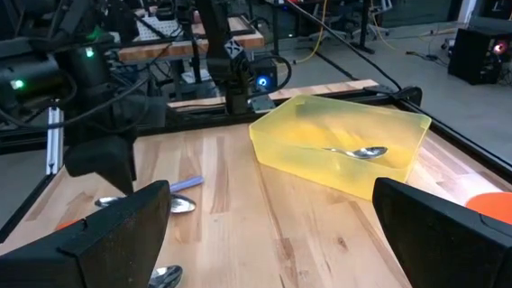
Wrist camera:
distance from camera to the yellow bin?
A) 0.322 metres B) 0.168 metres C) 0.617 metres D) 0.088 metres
C
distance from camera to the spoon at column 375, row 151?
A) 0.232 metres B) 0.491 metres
B
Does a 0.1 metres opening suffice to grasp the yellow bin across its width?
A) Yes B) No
B
